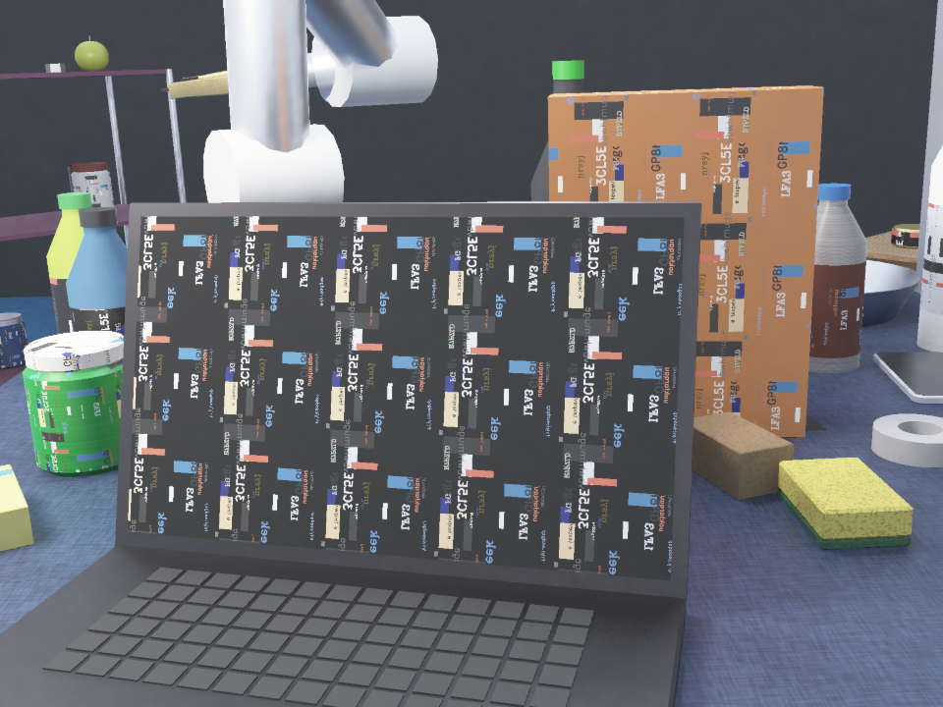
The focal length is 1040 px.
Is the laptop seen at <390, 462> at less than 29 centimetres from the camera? No
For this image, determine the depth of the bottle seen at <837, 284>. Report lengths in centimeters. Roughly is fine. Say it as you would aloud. Ninety-eight centimetres
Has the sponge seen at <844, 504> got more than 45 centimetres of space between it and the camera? Yes
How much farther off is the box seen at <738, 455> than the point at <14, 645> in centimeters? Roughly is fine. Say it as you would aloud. Seventeen centimetres
